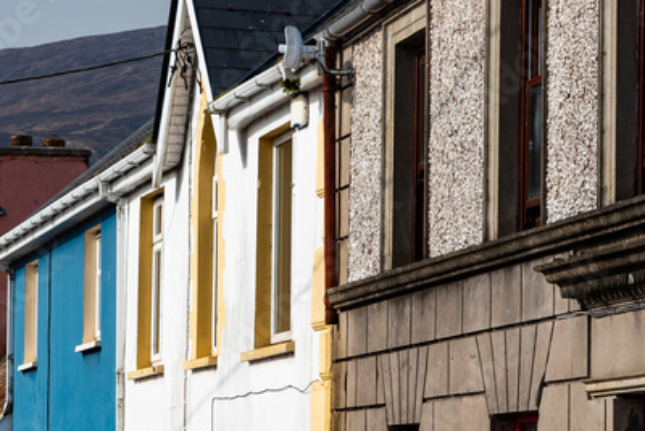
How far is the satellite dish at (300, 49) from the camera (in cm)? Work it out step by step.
Edge pixels: (292, 25), (292, 78)
Physical size ≈ 38.4 cm
Size in the image = 78 − 25 = 53 px
Focal length ≈ 1840 px
Depth = focal length × physical size ÷ size in the image = 1840 × 38.4 ÷ 53 = 1333.1 cm
